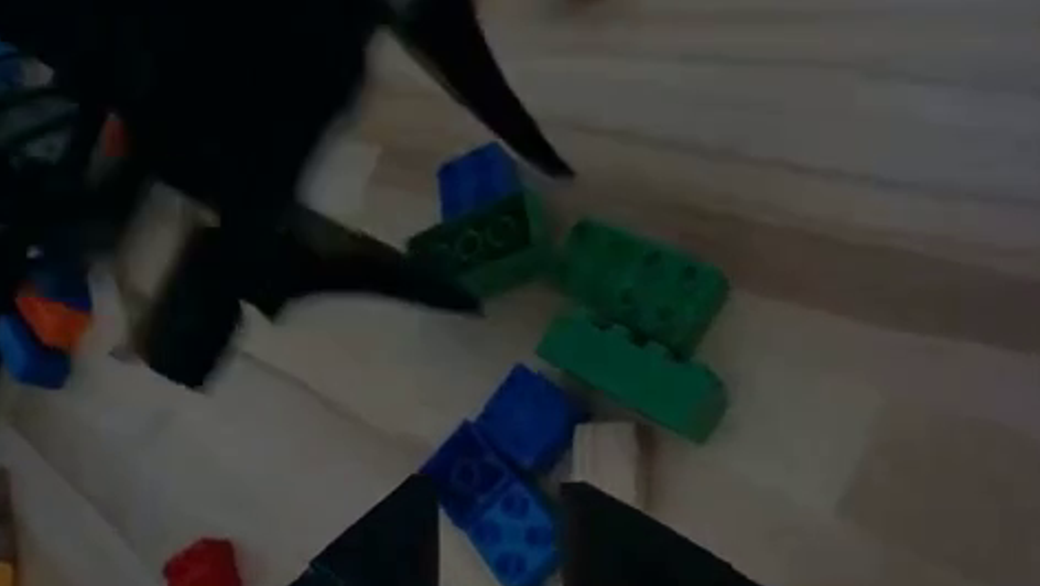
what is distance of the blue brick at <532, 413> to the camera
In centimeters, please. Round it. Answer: Approx. 28 centimeters.
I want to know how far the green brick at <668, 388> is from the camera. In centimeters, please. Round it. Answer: Approx. 24 centimeters.
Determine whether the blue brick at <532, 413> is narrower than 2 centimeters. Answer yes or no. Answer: No.
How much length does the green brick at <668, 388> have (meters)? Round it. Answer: Approx. 0.07 meters.
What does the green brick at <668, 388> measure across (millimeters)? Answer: Approx. 24 millimeters.
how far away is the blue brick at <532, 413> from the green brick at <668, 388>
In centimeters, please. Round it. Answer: Approx. 6 centimeters.
